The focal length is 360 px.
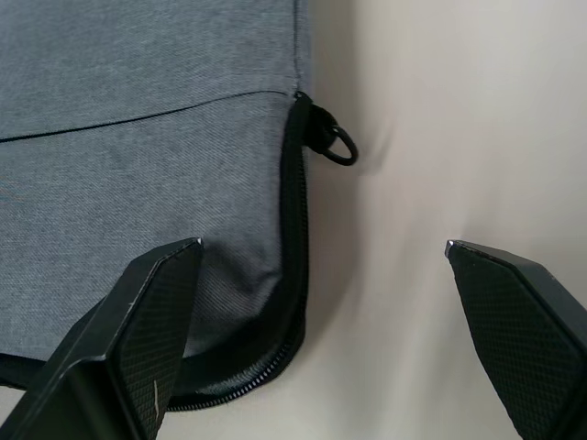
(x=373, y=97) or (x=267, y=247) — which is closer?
(x=267, y=247)

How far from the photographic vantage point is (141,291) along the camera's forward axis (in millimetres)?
67

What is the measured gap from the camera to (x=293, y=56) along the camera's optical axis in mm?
110

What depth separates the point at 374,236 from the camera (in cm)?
12.6

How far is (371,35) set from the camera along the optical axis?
143 mm

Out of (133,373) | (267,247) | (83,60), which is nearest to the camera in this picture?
(133,373)

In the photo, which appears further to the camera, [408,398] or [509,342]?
[408,398]

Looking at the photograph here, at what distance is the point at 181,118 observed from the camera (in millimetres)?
112

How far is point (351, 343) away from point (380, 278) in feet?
0.077

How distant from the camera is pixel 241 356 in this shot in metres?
0.094

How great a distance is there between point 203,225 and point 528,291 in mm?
78

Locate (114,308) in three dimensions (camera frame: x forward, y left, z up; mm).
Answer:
(64, 32, -16)

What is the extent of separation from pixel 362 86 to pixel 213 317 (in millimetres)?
102

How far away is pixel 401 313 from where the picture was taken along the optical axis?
116 mm

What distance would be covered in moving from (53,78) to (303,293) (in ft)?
0.409

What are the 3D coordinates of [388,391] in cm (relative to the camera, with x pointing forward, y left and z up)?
(11.1, -3.0, -5.3)

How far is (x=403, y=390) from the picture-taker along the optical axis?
0.109 meters

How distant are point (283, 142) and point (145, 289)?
2.16 inches

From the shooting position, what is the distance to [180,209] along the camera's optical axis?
104mm

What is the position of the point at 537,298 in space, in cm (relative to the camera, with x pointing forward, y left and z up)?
(6.6, -4.5, -1.4)

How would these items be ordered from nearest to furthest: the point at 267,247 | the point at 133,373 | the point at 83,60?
1. the point at 133,373
2. the point at 267,247
3. the point at 83,60

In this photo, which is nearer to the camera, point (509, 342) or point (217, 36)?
point (509, 342)

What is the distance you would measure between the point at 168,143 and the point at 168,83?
0.87 inches
